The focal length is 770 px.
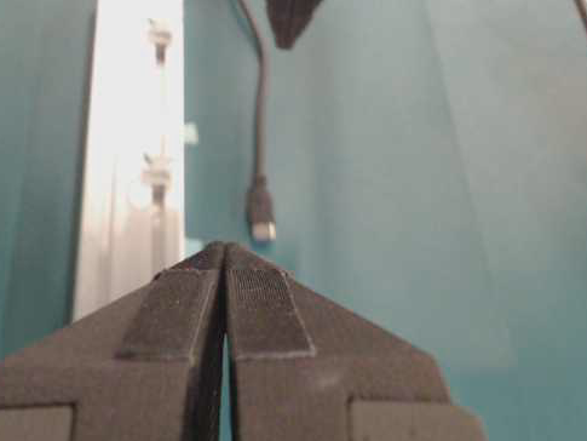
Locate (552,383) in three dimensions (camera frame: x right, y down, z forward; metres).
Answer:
(0.149, 0.094, 0.455)

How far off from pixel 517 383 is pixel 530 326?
4.0 cm

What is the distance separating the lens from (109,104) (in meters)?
0.508

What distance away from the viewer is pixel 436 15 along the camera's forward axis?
623 mm

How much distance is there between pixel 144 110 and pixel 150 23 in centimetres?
7.2

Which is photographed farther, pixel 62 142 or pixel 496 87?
pixel 496 87

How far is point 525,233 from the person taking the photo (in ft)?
1.683

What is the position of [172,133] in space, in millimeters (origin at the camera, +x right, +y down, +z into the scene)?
(-78, -56, 497)

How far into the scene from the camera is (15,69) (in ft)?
1.764

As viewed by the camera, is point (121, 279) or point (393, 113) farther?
point (393, 113)

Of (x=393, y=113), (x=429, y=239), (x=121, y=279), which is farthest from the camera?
(x=393, y=113)

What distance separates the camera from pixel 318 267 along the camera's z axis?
0.479 m

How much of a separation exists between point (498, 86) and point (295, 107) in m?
0.156

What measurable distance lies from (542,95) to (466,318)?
0.207 metres

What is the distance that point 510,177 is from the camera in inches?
21.19

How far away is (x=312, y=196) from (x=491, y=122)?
0.498 ft

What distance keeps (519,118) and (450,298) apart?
167mm

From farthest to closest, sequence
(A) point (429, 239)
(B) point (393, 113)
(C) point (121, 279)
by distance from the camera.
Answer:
(B) point (393, 113)
(A) point (429, 239)
(C) point (121, 279)

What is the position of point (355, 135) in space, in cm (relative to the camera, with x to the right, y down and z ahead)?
(4.3, -5.9, 54.2)

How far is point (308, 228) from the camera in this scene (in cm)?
49.4

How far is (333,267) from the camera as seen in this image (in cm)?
48.0

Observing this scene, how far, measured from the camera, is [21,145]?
1.644ft
